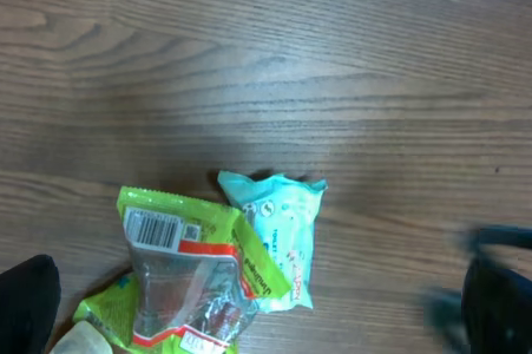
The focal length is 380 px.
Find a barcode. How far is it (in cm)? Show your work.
Location: (152, 228)
Opposite edges: (125, 225), (179, 235)
Size in the image = sqrt((179 - 125)^2 + (235 - 225)^2) = 55 px
Physical size: about 3.5 cm
Depth = focal length * physical size / size in the image = 380 * 3.5 / 55 = 24.2 cm
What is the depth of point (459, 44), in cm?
33.6
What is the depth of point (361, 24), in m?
0.32
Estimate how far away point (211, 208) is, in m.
0.26
